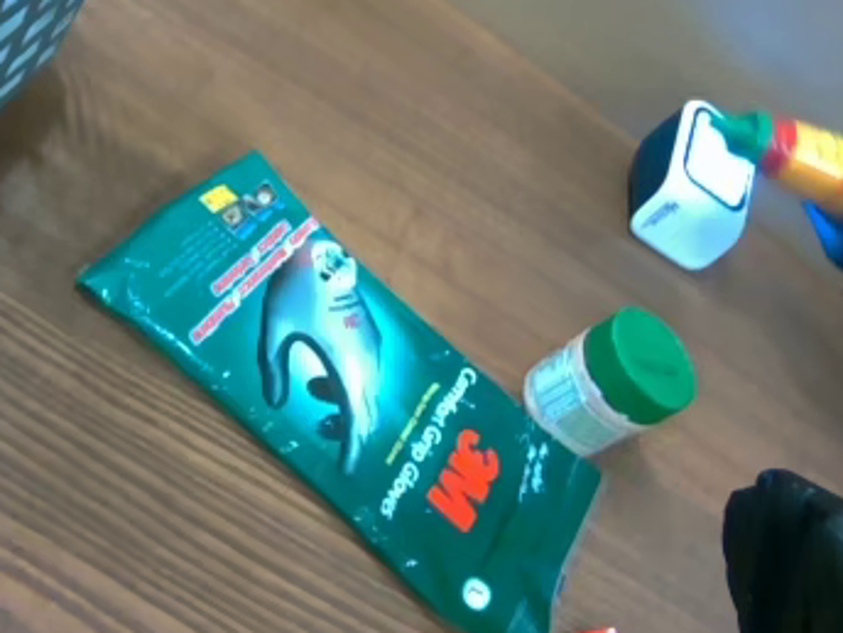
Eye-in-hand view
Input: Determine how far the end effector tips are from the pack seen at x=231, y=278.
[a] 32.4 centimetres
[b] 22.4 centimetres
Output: a
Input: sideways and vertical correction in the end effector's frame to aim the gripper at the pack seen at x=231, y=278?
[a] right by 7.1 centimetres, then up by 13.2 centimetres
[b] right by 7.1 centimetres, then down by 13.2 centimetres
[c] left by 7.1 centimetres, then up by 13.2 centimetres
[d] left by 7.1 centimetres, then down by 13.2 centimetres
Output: d
